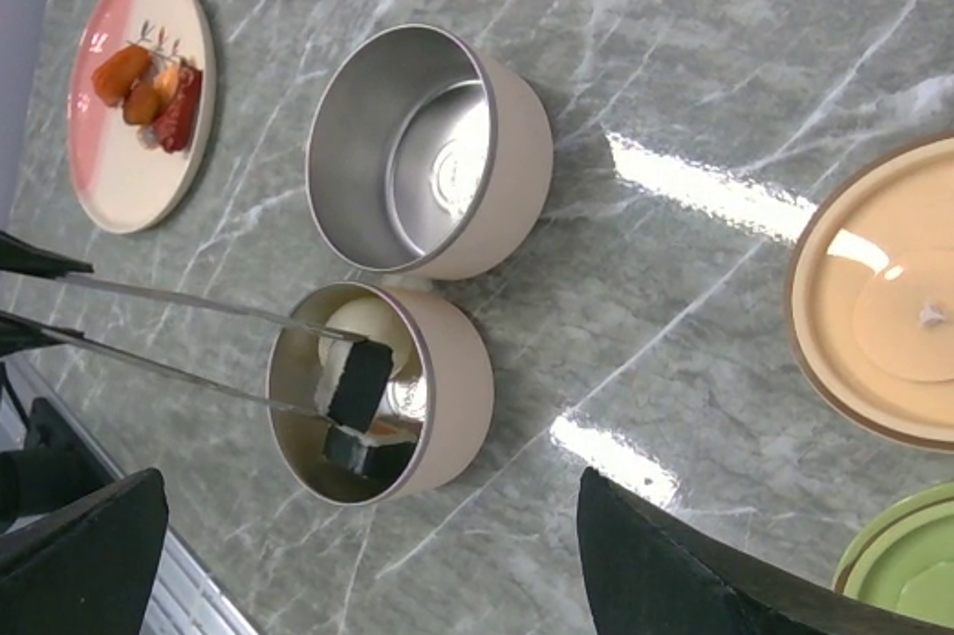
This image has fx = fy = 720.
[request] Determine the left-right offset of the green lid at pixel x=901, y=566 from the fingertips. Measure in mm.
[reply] Right by 193 mm.
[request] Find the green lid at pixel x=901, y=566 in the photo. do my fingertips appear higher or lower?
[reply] Higher.
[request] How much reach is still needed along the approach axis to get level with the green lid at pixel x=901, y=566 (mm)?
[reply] 41 mm.
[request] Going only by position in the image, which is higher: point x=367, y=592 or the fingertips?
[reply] The fingertips.
